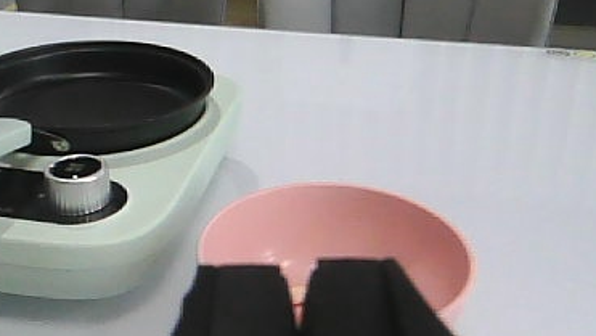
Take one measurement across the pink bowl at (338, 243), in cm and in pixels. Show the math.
Physical size ≈ 13.2 cm
Edge pixels: (199, 247), (471, 253)
Size in pixels = √((471 - 199)² + (253 - 247)²) = 272 px
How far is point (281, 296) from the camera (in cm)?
10.5
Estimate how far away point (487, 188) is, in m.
0.575
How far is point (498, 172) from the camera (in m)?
0.600
